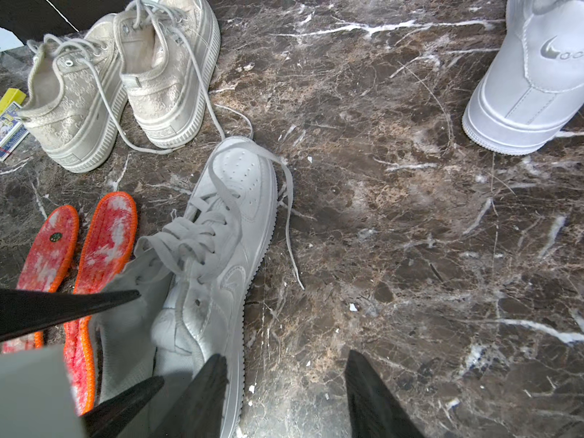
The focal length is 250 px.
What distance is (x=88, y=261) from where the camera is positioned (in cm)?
28.5

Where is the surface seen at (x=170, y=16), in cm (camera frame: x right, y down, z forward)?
(-15.5, -24.0, 31.2)

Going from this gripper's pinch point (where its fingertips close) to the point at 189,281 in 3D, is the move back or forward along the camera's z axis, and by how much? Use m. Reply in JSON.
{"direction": "forward", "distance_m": 0.061}

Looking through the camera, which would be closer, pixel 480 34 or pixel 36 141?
pixel 480 34

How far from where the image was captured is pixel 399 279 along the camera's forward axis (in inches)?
9.02

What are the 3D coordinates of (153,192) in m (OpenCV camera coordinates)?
(-0.182, -0.032, 0.315)

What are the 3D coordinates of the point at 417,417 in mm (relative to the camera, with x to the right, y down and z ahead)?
(32, 48, 64)

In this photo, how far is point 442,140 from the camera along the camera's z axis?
0.875 ft

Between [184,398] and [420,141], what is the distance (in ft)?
0.95

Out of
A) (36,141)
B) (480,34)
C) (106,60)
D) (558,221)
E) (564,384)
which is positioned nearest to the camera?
(564,384)

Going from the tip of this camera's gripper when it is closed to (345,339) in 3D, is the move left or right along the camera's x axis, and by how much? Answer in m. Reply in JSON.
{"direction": "right", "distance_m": 0.051}

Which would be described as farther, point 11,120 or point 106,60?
point 11,120

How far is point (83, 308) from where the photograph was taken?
0.381ft

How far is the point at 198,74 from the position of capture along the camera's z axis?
1.051ft

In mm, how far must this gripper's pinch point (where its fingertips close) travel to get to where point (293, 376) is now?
146

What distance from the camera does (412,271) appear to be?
9.03 inches

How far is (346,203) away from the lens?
0.26 meters

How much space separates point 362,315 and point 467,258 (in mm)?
104

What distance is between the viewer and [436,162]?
0.26 metres

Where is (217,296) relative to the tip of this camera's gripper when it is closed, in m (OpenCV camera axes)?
(-0.049, -0.002, 0.076)

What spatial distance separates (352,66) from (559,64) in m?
0.20

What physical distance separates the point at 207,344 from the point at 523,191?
295mm

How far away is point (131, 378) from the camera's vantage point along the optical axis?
16.9 cm

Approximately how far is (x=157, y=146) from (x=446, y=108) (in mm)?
356

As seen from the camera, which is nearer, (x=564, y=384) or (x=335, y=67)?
(x=564, y=384)

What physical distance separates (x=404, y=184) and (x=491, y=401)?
0.589ft

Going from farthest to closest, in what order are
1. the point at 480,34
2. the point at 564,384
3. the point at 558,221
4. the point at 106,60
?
the point at 106,60, the point at 480,34, the point at 558,221, the point at 564,384
